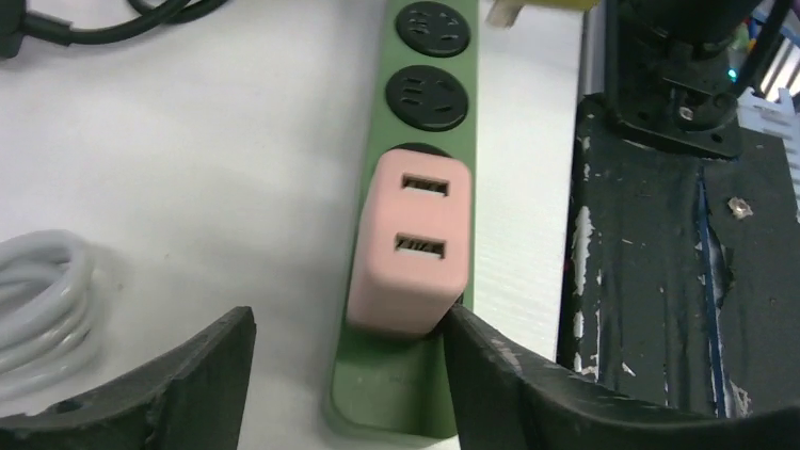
the pink plug at [411, 243] left or right of hand: right
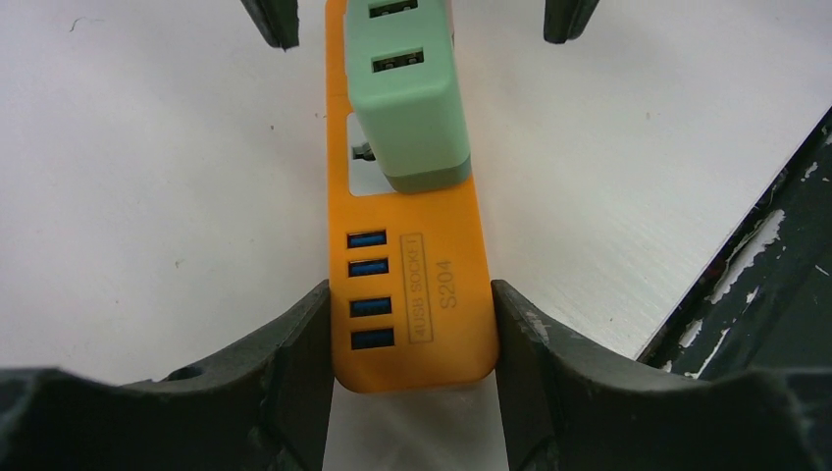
the orange socket strip at [461, 246] left or right of hand: right
